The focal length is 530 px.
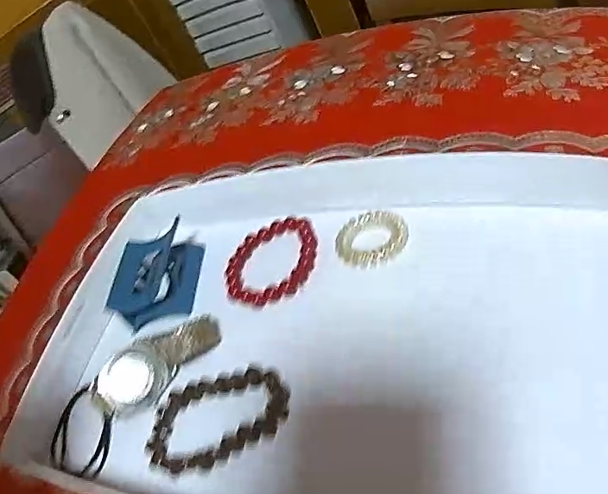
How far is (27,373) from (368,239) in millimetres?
274

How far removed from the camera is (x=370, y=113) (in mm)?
418

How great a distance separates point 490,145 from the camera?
0.336 metres

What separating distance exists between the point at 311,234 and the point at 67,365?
0.178 meters

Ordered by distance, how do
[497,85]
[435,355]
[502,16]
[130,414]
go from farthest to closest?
[502,16] → [497,85] → [130,414] → [435,355]

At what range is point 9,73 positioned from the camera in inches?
33.35

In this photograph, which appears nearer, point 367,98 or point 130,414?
point 130,414

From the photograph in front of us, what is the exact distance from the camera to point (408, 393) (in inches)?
8.94

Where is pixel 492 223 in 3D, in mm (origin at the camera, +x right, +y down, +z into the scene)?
(102, -17, 282)

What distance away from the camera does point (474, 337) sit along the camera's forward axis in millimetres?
234

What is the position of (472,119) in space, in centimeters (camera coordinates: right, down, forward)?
(11.6, -9.7, 36.5)

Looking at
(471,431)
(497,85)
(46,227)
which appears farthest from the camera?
(46,227)

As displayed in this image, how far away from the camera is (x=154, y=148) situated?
1.777 feet

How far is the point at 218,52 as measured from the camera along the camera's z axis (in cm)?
115.4

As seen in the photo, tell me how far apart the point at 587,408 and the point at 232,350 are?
0.602ft

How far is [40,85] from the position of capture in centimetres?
85.7

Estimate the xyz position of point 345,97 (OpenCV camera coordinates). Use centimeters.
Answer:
(3.3, -13.3, 45.5)

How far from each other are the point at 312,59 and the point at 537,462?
18.66 inches

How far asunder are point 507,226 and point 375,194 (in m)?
0.082

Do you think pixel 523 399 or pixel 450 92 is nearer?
pixel 523 399

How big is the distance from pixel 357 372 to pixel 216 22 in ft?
3.443

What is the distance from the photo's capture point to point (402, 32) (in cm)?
52.8

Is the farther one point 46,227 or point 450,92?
point 46,227
